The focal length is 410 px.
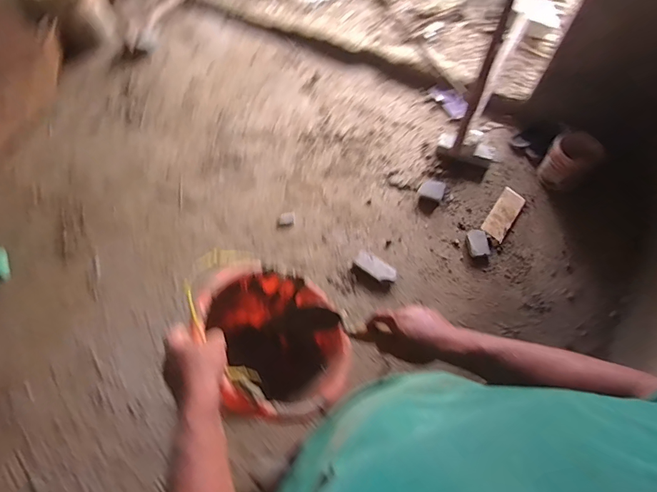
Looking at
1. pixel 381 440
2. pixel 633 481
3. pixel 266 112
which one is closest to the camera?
pixel 633 481

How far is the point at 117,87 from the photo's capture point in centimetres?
209.2

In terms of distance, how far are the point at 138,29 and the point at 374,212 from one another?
1.629 m

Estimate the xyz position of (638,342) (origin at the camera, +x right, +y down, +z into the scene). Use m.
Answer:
(1.214, 0.380, 1.595)

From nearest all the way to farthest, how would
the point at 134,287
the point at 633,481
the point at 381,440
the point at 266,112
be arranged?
the point at 633,481, the point at 381,440, the point at 134,287, the point at 266,112

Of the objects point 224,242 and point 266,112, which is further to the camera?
point 266,112

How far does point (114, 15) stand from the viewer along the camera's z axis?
218.7cm

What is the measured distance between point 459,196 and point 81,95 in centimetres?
193.6

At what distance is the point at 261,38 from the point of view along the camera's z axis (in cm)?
226.5

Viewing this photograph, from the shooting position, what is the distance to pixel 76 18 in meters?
2.077

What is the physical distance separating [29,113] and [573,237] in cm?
251.6

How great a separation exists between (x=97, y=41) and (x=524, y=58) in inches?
88.42

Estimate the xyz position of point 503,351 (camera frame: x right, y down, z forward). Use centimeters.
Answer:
(22.3, 13.4, 51.7)

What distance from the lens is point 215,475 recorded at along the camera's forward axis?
0.441 meters

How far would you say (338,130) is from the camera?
1.937 m

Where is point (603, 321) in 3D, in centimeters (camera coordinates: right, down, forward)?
(101.0, 28.0, 149.5)

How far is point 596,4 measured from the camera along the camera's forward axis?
1294 millimetres

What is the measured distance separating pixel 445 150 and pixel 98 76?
1.802 metres

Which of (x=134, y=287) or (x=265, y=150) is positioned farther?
(x=265, y=150)

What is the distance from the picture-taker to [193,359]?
526 millimetres

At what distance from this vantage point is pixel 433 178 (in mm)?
1776

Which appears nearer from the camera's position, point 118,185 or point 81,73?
point 118,185

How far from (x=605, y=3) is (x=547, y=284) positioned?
948 mm
